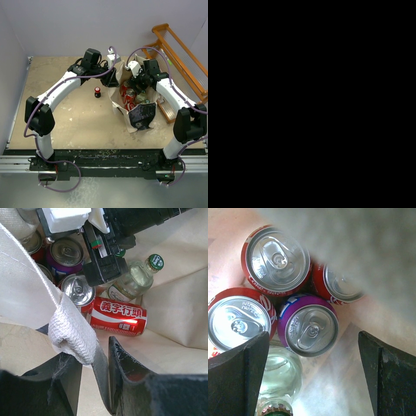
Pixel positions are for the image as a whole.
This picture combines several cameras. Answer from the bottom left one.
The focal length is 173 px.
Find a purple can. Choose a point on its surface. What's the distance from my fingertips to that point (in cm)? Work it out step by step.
Where the fingertips would meet: pixel (96, 340), depth ≈ 14.8 cm
Purple can: pixel (65, 254), depth ≈ 27.6 cm
Forward = object depth - fingertip depth = 27.6 - 14.8 = 12.8 cm
Right of the fingertips ≈ -5.6 cm
Down from the fingertips ≈ -11.6 cm
Total distance = √(forward² + right² + down²) = √(12.8² + (-5.6)² + (-11.6)²) = 18.2 cm
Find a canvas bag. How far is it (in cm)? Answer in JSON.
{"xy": [192, 292], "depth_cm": 31.2}
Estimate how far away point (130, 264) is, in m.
0.309
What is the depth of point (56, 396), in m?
0.061
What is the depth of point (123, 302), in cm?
34.4
